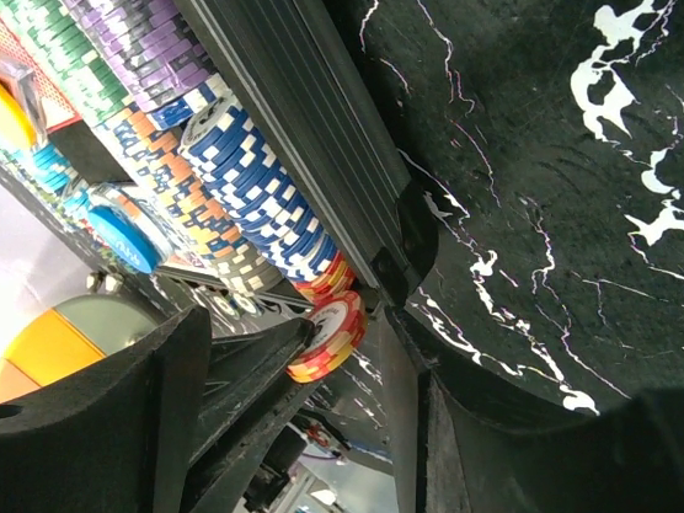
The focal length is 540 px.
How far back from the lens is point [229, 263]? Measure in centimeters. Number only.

25.0

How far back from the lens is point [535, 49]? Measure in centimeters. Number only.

16.0

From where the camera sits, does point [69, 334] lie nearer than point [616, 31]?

No.

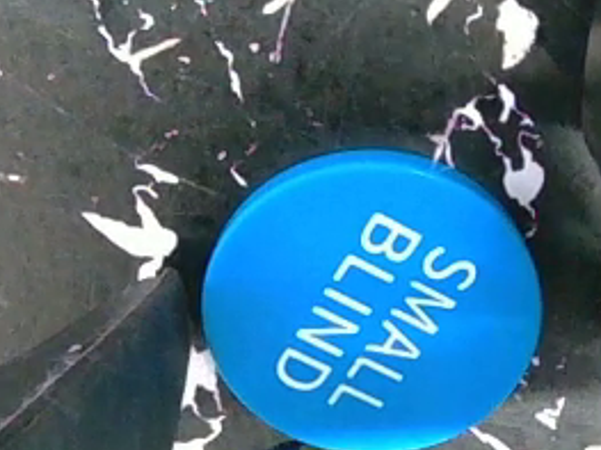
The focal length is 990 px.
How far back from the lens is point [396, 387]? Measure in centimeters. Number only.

14.3

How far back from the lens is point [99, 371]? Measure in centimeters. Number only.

11.2

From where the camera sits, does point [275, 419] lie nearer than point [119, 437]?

No.

